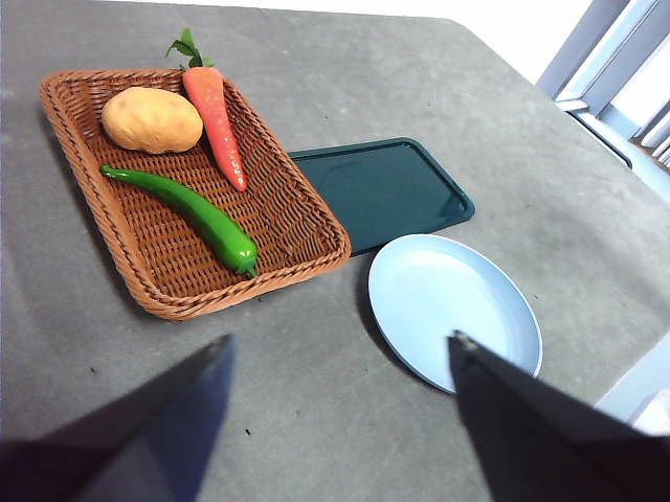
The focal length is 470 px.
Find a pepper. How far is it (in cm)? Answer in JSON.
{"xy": [194, 213], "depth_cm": 42.7}
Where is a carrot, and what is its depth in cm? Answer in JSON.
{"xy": [218, 110], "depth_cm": 49.1}
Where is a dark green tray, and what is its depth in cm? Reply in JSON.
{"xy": [383, 191], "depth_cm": 60.1}
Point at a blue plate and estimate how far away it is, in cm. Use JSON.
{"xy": [453, 307], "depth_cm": 52.1}
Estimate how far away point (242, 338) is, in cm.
40.6
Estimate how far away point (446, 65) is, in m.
0.931
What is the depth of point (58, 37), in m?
0.571
